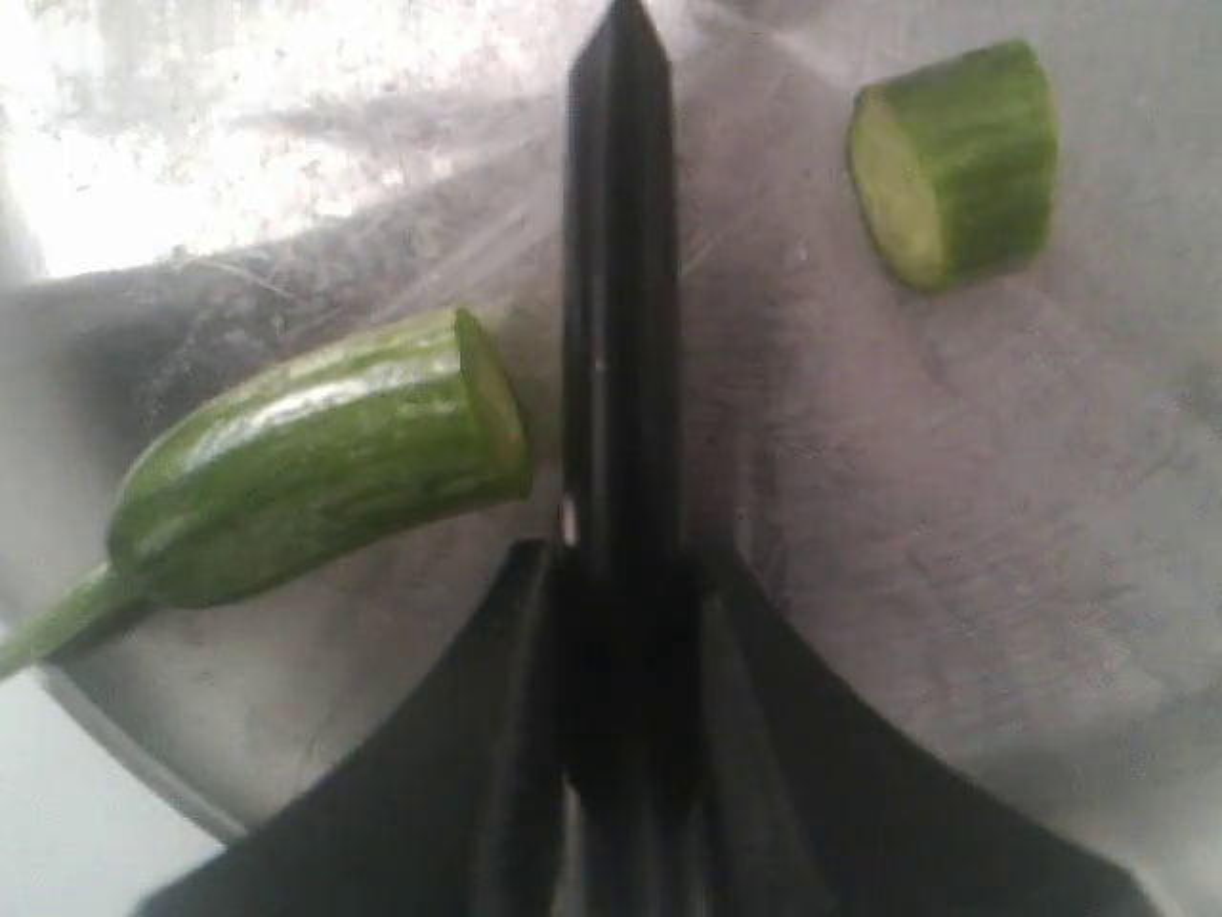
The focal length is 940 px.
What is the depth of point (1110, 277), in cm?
12.4
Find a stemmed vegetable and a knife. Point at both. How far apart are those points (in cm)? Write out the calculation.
Stemmed vegetable: pixel (327, 461), depth ≈ 11.1 cm
Knife: pixel (621, 287), depth ≈ 11.6 cm
Offset in the image plane ≈ 4.1 cm
Depth offset = 11.6 − 11.1 = 0.5 cm
Distance = √(offset in the image plane² + depth offset²) = √(4.1² + 0.5²) = 4.1 cm
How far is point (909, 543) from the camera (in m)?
0.131
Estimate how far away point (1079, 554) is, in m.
0.127
